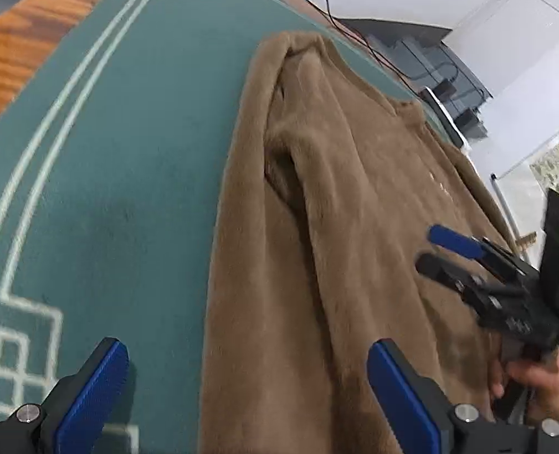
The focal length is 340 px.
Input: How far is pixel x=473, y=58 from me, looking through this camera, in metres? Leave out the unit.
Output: 1.840
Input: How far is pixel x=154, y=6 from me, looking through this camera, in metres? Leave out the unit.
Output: 0.287
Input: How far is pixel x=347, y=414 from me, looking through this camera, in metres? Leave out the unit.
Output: 0.145
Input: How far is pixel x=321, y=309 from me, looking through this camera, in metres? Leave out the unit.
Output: 0.183
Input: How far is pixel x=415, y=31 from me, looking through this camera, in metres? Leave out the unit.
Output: 2.034
